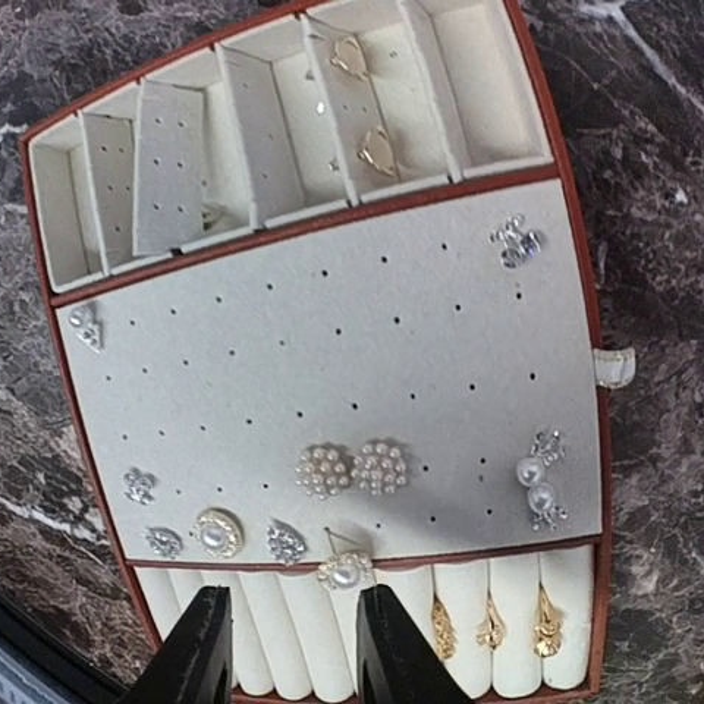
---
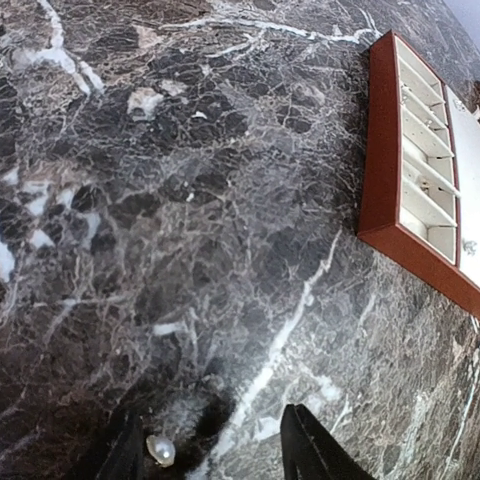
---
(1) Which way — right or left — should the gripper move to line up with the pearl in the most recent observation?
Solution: left
